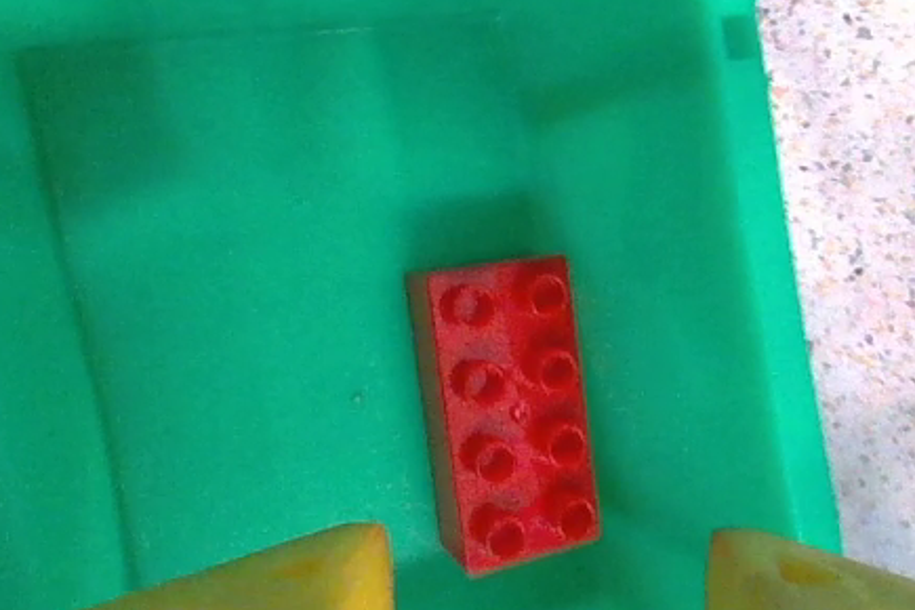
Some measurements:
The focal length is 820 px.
In the real world, how wide is the red brick seen at column 507, row 413 (cm)? Return JSON. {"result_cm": 3.3}
Please estimate the real-world length of the red brick seen at column 507, row 413, taking its longest visible dimension. Measure in cm. Return JSON. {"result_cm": 6.3}
